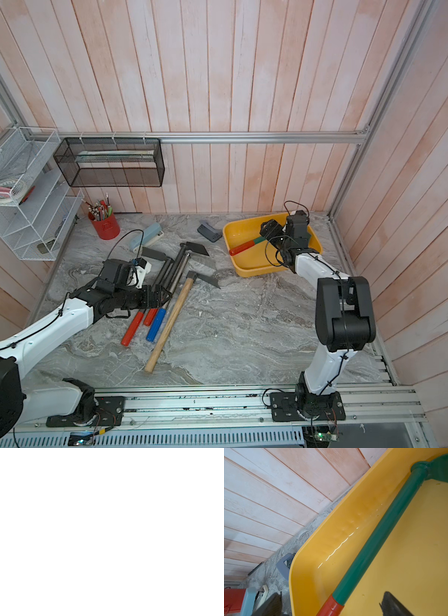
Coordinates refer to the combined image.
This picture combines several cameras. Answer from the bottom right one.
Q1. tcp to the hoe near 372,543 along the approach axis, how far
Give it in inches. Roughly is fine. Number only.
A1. 4

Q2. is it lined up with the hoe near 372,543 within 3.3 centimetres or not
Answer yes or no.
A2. No

